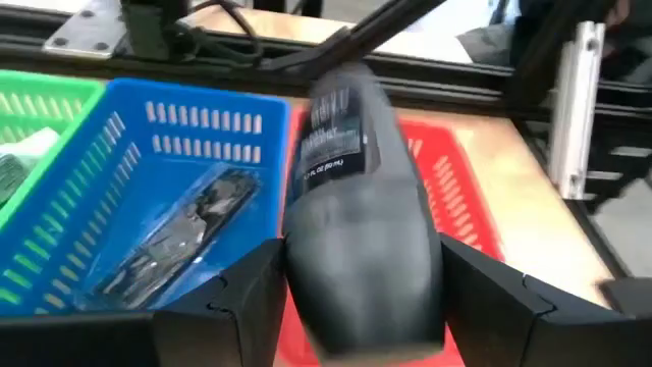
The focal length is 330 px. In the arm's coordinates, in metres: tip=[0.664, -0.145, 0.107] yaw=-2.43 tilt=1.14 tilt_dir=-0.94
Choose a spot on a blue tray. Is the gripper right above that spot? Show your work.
Blue tray: at (123, 174)
Going straight down, the gripper lands at: (359, 244)
Offset right in the picture ≈ -0.131 m
Offset up in the picture ≈ 0.090 m
Picture right, in the arm's axes = (cos(yaw), sin(yaw)) = (cos(-2.43), sin(-2.43)) = (-0.757, -0.653)
Picture up, in the arm's axes = (-sin(yaw), cos(yaw)) = (0.653, -0.757)
Move = offset right * picture right + offset up * picture up = -0.131 * (-0.757, -0.653) + 0.090 * (0.653, -0.757) = (0.158, 0.017) m
New position = tip + move = (0.664, -0.145) + (0.158, 0.017) = (0.822, -0.128) m
Distance to move = sqrt(0.158^2 + 0.017^2) = 0.159 m
Lined up (within 0.02 m)? 0.159 >= 0.02, so no
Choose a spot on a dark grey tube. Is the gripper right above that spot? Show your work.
Dark grey tube: at (350, 204)
Going straight down, the gripper lands at: (359, 244)
Offset right in the picture ≈ -0.008 m
Offset up in the picture ≈ -0.003 m
Picture right, in the arm's axes = (cos(yaw), sin(yaw)) = (cos(-2.43), sin(-2.43)) = (-0.757, -0.653)
Picture up, in the arm's axes = (-sin(yaw), cos(yaw)) = (0.653, -0.757)
Move = offset right * picture right + offset up * picture up = -0.008 * (-0.757, -0.653) + (-0.003) * (0.653, -0.757) = (0.004, 0.007) m
New position = tip + move = (0.664, -0.145) + (0.004, 0.007) = (0.668, -0.138) m
Distance to move = sqrt(0.004^2 + 0.007^2) = 0.008 m
Lined up (within 0.02 m)? 0.008 < 0.02, so yes
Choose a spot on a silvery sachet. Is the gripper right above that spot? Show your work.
Silvery sachet: at (179, 240)
Going straight down, the gripper lands at: (359, 244)
Offset right in the picture ≈ -0.085 m
Offset up in the picture ≈ 0.050 m
Picture right, in the arm's axes = (cos(yaw), sin(yaw)) = (cos(-2.43), sin(-2.43)) = (-0.757, -0.653)
Picture up, in the arm's axes = (-sin(yaw), cos(yaw)) = (0.653, -0.757)
Move = offset right * picture right + offset up * picture up = -0.085 * (-0.757, -0.653) + 0.050 * (0.653, -0.757) = (0.097, 0.018) m
New position = tip + move = (0.664, -0.145) + (0.097, 0.018) = (0.761, -0.127) m
Distance to move = sqrt(0.097^2 + 0.018^2) = 0.099 m
Lined up (within 0.02 m)? 0.099 >= 0.02, so no
